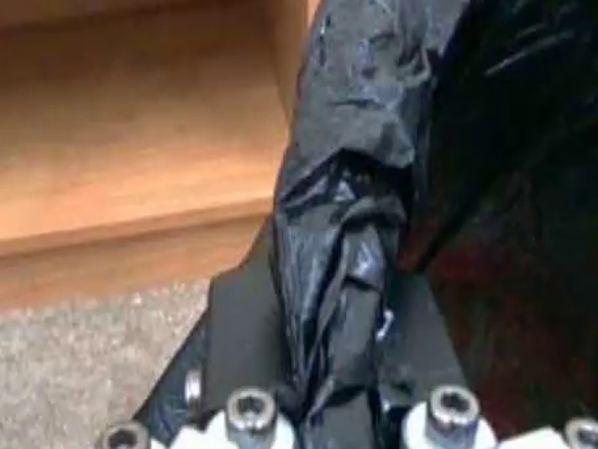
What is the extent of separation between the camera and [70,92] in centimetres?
65.4

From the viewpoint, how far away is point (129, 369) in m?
0.522

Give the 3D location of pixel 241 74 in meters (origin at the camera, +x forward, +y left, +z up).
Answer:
(0.674, 0.060, 0.117)

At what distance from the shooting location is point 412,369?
10.7 cm

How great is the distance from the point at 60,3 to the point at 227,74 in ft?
0.775

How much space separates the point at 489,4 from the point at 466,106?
2.5 centimetres

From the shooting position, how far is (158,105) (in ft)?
2.087

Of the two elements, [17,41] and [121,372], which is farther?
[17,41]

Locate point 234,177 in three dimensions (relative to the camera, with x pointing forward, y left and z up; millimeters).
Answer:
(568, 58, 30)

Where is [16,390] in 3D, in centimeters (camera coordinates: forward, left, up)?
(50.6, 23.1, -10.2)

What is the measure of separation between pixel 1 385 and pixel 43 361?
36mm

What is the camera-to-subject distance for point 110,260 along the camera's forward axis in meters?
0.556

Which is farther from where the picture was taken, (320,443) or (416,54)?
(416,54)

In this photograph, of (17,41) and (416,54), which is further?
(17,41)

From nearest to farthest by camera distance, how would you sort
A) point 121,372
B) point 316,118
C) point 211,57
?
point 316,118
point 121,372
point 211,57

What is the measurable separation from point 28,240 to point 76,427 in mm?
125

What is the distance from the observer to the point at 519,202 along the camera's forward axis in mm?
213

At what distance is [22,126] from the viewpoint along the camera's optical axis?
61.6 centimetres

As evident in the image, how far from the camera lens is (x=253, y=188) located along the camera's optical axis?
1.829ft

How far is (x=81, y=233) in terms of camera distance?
527 mm

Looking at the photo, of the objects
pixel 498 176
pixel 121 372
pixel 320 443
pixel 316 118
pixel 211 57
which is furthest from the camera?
pixel 211 57

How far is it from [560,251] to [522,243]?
0.042 ft
